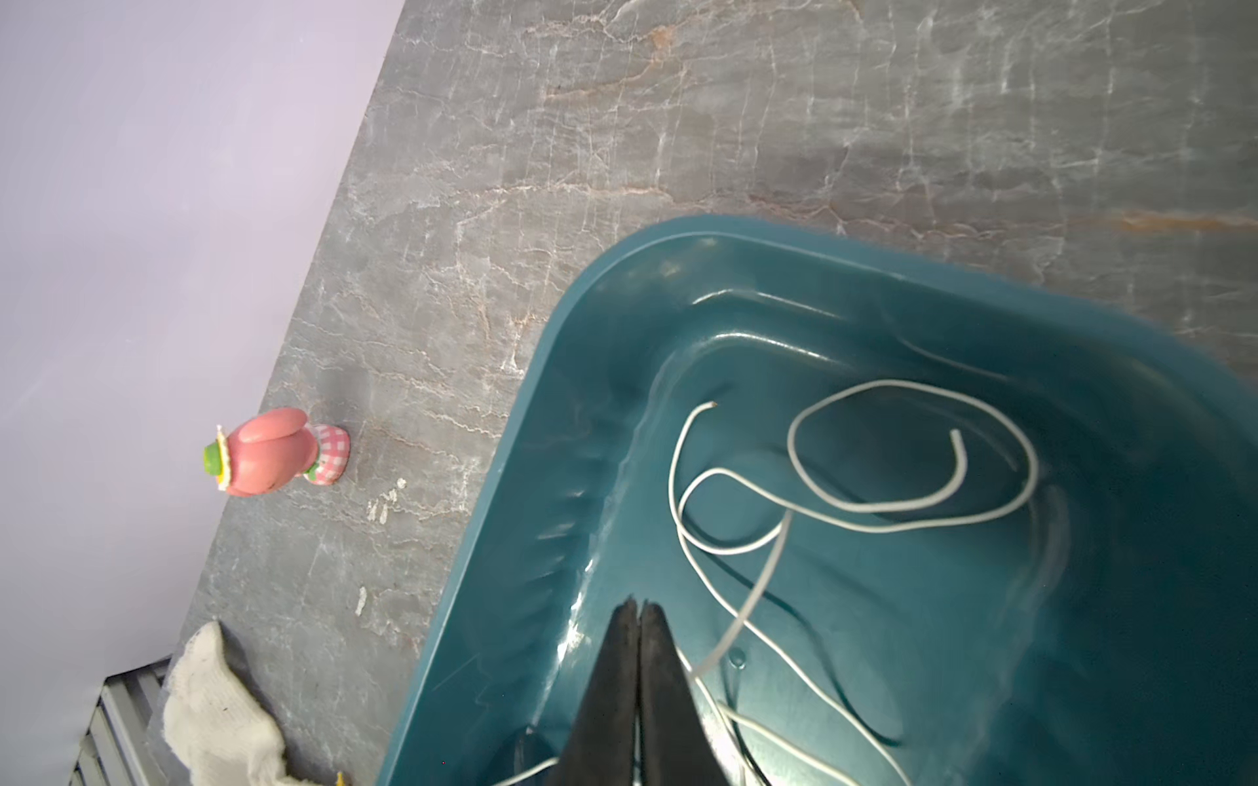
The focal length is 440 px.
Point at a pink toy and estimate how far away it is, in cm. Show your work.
Location: (277, 449)
Edges: (271, 411), (281, 486)
Span in pixels = √((281 − 271)² + (486 − 411)²) = 76 px
Actual span ≈ 4.0 cm
Distance = focal length × actual span ÷ span in pixels = 440 × 4.0 ÷ 76 = 23.2 cm
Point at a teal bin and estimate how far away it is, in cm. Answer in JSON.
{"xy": [1042, 645], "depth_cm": 12.2}
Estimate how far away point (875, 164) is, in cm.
16.2
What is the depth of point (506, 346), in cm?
22.9
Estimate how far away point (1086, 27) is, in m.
0.140
